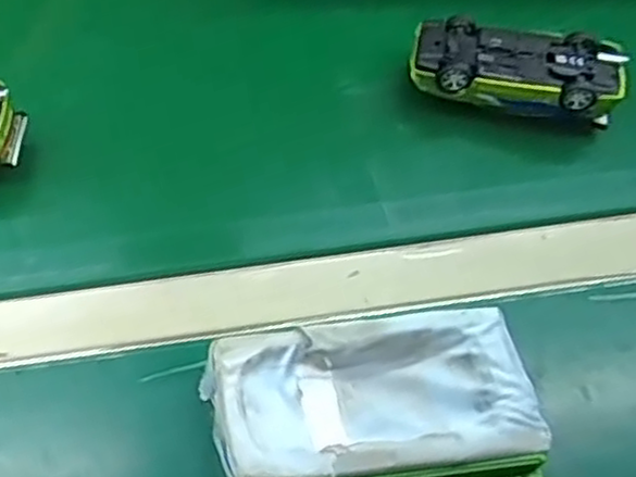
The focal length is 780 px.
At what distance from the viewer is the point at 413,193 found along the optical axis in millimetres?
579

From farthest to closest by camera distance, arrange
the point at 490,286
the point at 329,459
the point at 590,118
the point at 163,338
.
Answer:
the point at 590,118 → the point at 490,286 → the point at 163,338 → the point at 329,459

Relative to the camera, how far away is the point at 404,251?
0.48 meters

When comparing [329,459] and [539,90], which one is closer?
[329,459]

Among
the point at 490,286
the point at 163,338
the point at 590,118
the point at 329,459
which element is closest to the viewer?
the point at 329,459

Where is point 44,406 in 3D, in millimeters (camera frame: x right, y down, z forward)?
(-148, 91, 399)

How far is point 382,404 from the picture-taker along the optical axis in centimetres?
41.5

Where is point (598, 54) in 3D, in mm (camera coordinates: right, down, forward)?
(177, -118, 555)

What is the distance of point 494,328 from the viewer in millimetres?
432

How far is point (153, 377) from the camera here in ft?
1.36

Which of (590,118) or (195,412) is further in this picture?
(590,118)

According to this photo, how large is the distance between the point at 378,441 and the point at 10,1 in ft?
2.24

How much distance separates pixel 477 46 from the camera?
55.1 centimetres

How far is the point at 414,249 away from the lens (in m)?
0.48

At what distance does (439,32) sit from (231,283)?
0.23 m

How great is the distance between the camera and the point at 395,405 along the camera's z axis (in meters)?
0.42

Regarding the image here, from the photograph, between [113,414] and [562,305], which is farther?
[562,305]

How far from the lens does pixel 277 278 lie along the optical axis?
46.3 cm

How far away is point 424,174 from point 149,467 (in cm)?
28.9

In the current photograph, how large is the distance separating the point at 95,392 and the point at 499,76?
326 millimetres

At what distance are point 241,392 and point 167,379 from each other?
0.157 ft

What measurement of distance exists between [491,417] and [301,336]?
0.336ft

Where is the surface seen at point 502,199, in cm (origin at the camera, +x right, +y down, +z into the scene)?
(12.6, -2.6, 58.6)
